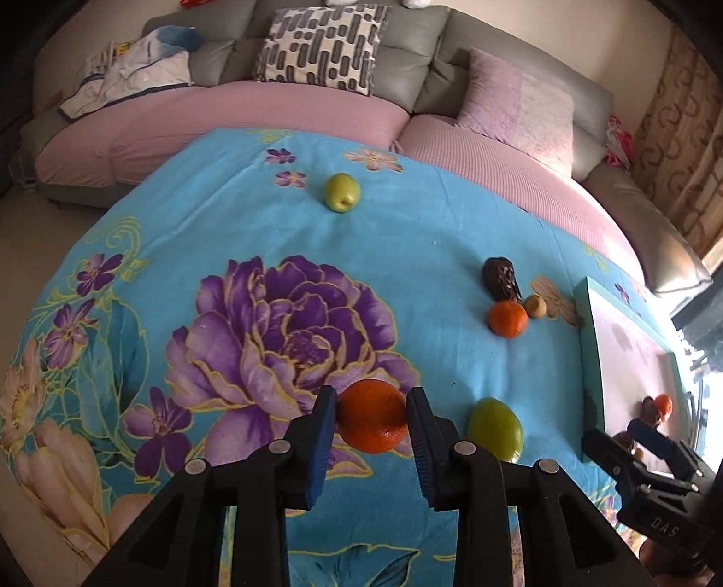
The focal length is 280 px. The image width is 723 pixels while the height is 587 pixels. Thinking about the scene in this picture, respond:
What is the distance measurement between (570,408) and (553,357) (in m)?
0.054

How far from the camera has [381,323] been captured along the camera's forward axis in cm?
21.1

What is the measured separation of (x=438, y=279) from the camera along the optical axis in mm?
259

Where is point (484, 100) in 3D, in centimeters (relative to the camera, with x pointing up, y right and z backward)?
(57.9, 35.1, -63.3)

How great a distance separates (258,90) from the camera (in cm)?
59.5

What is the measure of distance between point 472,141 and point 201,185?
61.5 centimetres

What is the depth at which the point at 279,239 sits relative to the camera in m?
0.248

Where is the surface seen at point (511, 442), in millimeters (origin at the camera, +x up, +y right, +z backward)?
(-92, 95, -142)

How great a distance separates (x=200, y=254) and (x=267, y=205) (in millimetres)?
92

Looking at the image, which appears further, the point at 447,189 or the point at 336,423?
the point at 447,189

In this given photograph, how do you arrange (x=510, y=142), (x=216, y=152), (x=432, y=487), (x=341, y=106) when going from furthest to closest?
(x=510, y=142) > (x=341, y=106) > (x=216, y=152) > (x=432, y=487)

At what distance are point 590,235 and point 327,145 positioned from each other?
0.568 meters

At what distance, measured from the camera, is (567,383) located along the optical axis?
21.1 centimetres

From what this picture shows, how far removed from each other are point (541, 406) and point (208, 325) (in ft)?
0.893

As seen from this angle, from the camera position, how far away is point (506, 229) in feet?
1.158

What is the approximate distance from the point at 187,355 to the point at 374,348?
0.433ft

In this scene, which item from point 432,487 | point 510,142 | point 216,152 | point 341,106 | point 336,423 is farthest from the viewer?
point 510,142

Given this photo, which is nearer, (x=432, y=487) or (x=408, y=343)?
(x=432, y=487)

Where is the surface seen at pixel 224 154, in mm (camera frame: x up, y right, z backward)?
(199, -190, -328)

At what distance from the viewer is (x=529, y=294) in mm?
280

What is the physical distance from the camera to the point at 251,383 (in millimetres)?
163

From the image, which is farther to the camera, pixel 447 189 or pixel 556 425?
pixel 447 189

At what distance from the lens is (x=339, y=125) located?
1.638 feet
